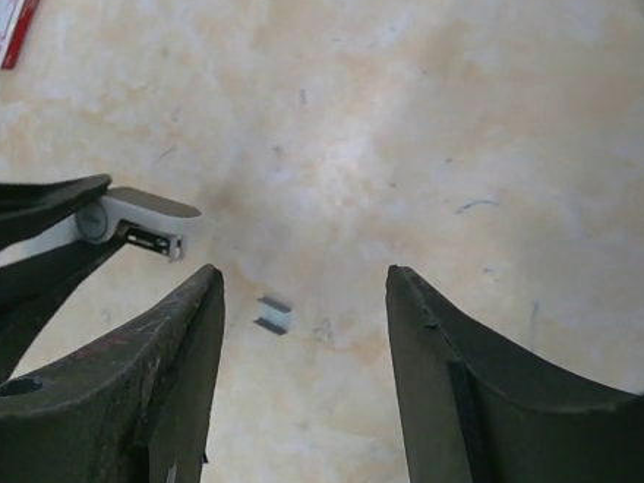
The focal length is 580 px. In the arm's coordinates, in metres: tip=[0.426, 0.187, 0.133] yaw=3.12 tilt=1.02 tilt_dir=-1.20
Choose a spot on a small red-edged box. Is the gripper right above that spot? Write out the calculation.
Small red-edged box: at (16, 2)
Where the gripper would land: (455, 252)
Gap right in the picture ≈ -0.318 m
Gap up in the picture ≈ 0.168 m
Picture right, in the arm's axes = (cos(yaw), sin(yaw)) = (cos(3.12), sin(3.12)) = (-1.000, 0.022)
Picture up, in the arm's axes = (-sin(yaw), cos(yaw)) = (-0.022, -1.000)
Move = gap right × picture right + gap up × picture up = -0.318 × (-1.000, 0.022) + 0.168 × (-0.022, -1.000) = (0.314, -0.175) m
Goal = tip + move = (0.426, 0.187) + (0.314, -0.175) = (0.740, 0.012) m
Length of the move = √(0.314² + (-0.175)²) = 0.359 m
Lined up (within 0.02 m)? 0.359 ≥ 0.02, so no
